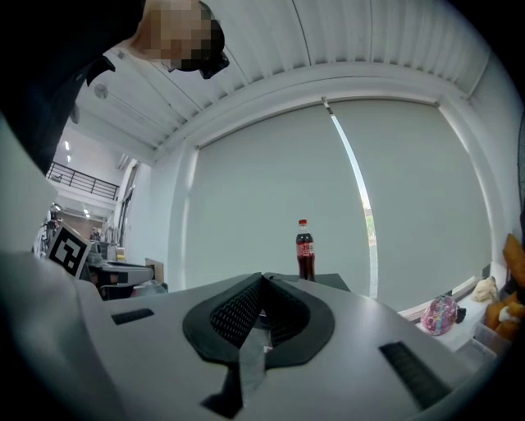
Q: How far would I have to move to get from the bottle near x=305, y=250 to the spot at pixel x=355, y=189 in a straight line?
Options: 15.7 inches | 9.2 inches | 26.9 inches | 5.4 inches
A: 26.9 inches
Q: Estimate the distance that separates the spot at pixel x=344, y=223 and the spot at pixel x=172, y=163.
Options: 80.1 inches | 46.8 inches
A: 80.1 inches
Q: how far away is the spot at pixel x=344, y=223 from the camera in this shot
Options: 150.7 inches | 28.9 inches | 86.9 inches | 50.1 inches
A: 28.9 inches
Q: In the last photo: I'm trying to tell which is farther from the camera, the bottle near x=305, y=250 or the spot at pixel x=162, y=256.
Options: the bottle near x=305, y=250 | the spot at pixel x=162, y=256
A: the spot at pixel x=162, y=256
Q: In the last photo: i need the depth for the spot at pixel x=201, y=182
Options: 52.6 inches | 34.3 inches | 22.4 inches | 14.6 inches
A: 52.6 inches
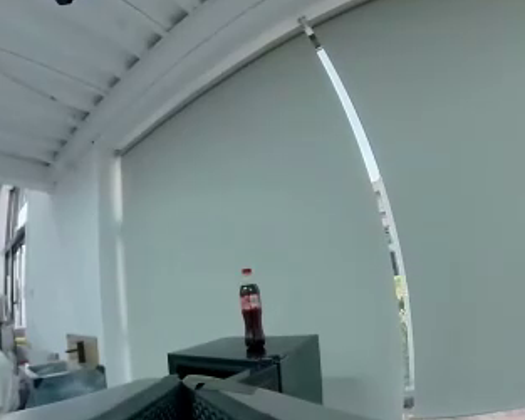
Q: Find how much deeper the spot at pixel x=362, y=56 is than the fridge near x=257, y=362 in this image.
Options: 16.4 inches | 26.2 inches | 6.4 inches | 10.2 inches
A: 26.2 inches
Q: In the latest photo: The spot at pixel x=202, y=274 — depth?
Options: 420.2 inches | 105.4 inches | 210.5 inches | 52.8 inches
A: 52.8 inches
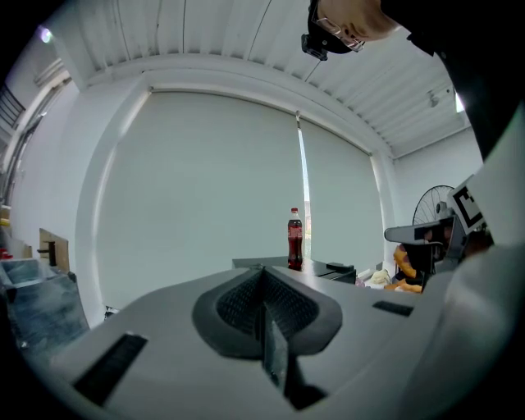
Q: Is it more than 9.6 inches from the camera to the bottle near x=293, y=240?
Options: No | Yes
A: Yes
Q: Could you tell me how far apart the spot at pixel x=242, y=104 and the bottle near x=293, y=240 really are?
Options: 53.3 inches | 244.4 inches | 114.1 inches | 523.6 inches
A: 53.3 inches
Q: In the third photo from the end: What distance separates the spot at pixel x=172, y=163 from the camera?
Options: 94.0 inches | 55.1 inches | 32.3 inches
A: 55.1 inches
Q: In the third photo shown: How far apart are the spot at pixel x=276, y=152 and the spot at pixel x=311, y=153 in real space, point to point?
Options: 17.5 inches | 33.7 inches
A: 17.5 inches
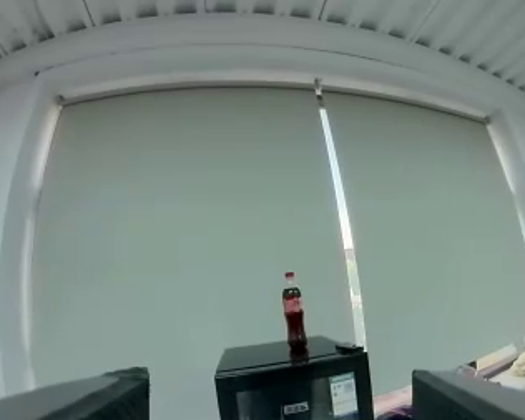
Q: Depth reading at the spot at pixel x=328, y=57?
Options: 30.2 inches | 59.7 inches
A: 59.7 inches
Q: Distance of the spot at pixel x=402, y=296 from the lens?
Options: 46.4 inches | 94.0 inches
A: 46.4 inches
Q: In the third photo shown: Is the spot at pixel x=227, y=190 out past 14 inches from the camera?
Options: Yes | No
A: Yes
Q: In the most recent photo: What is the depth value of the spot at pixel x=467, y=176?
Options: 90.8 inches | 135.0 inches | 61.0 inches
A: 61.0 inches
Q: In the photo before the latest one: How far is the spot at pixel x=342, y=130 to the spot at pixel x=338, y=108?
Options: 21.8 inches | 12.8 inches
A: 12.8 inches
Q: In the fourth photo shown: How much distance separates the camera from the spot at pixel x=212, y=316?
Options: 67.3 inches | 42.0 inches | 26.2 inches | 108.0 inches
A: 42.0 inches
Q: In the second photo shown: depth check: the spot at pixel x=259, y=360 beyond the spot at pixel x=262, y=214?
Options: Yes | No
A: No
